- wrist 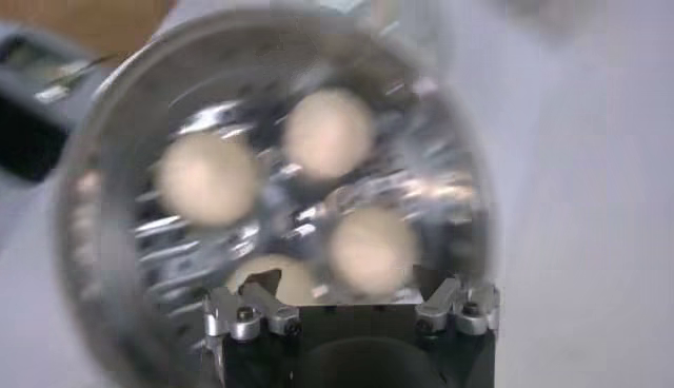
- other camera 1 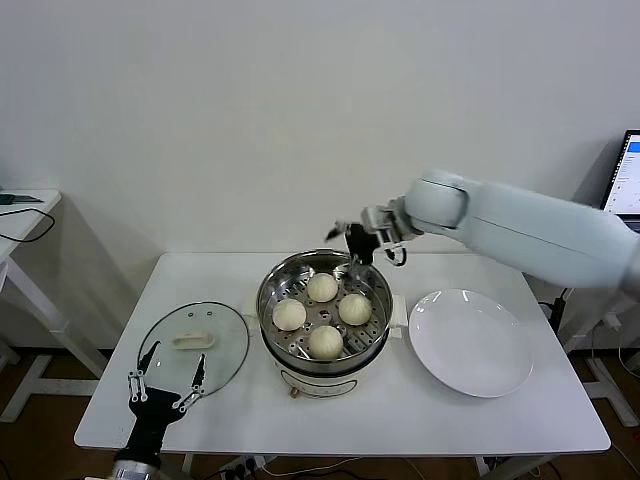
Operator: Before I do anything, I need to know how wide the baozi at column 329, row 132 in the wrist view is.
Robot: 3.1 inches
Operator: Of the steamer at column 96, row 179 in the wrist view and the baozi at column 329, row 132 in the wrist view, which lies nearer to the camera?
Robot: The steamer
